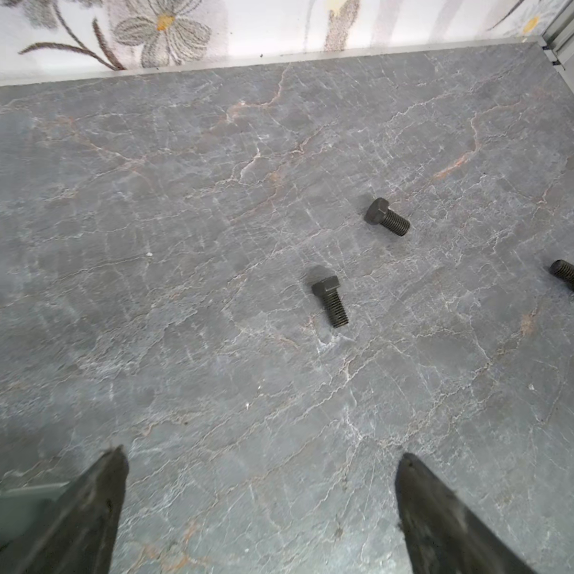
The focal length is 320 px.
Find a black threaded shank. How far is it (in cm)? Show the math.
Location: (332, 300)
Edges: (329, 292), (340, 325)
Span in pixels = sqrt((340 - 329)^2 + (325 - 292)^2) = 35 px
Physical span ≈ 2.9 cm
Distance = focal length * physical span / span in pixels = 320 * 2.9 / 35 = 26.5 cm
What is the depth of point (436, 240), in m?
0.331
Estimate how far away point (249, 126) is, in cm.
34.2
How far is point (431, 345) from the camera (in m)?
0.294
